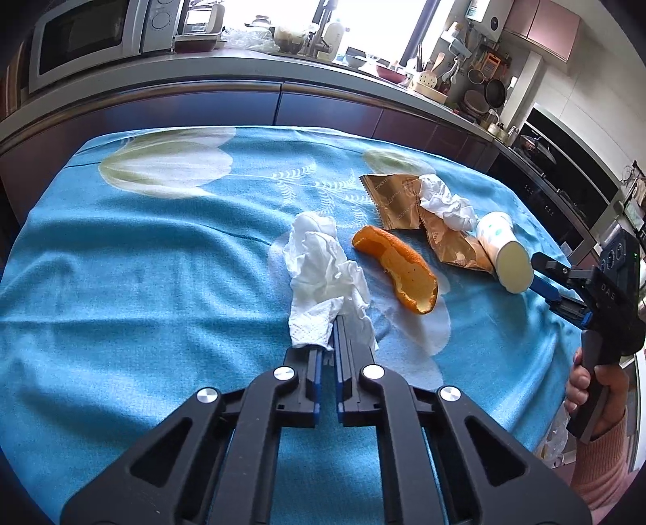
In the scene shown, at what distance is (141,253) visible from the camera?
0.130 metres

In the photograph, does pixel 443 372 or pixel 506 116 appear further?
pixel 506 116

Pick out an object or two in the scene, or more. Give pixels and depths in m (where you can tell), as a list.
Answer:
- microwave (89, 36)
- kitchen counter (242, 60): 0.353 m
- crumpled white tissue (318, 263): 0.123 m
- squashed white paper cup (503, 246): 0.192 m
- blue tablecloth (161, 263): 0.132 m

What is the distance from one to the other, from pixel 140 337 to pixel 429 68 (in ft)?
5.725

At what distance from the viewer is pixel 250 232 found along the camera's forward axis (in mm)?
170

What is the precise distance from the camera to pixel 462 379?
0.140 meters

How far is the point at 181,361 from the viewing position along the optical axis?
0.101m

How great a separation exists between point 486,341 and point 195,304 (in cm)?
21.7

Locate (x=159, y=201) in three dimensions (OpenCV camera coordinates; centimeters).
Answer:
(-12.8, -4.6, 15.8)

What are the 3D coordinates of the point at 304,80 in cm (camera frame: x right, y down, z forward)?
(-4.9, -41.4, 46.3)

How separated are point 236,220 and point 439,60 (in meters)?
1.665

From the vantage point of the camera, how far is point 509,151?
3.504 ft

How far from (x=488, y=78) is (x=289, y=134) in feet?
6.646

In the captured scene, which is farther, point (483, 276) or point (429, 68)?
point (429, 68)

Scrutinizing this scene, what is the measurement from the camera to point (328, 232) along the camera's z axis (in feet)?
0.481

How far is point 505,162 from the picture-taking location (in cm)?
112.3

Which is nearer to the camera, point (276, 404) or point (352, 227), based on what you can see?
point (276, 404)

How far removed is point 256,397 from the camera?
0.205ft
